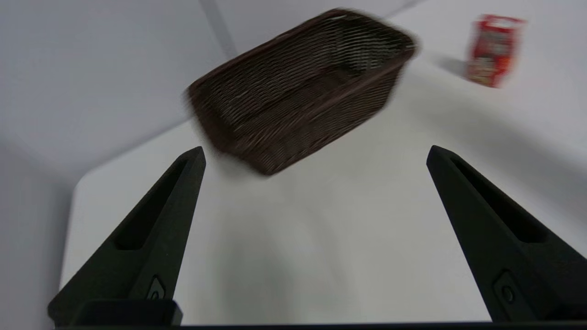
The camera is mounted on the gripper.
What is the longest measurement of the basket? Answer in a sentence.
The physical length of the basket comes to roughly 11.3 inches.

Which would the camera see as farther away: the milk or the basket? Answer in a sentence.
Between the milk and the basket, the one lying at greater depth is the basket.

